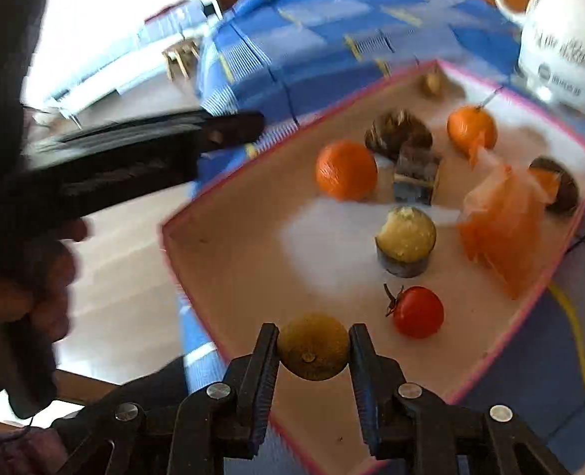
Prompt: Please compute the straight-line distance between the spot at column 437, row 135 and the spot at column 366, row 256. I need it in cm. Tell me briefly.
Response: About 13.0 cm, straight-line.

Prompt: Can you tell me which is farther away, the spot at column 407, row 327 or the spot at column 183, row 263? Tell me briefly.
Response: The spot at column 183, row 263 is farther.

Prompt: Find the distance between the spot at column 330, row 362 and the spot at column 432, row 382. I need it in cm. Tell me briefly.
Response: Looks like 6.9 cm.

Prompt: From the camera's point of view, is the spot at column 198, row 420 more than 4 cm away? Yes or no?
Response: yes

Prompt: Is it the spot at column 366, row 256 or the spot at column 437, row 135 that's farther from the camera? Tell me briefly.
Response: the spot at column 437, row 135

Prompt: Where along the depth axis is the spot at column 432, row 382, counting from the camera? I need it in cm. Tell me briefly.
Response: Around 13.1 cm.

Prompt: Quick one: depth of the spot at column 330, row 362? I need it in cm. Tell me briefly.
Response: 10.3 cm, roughly.

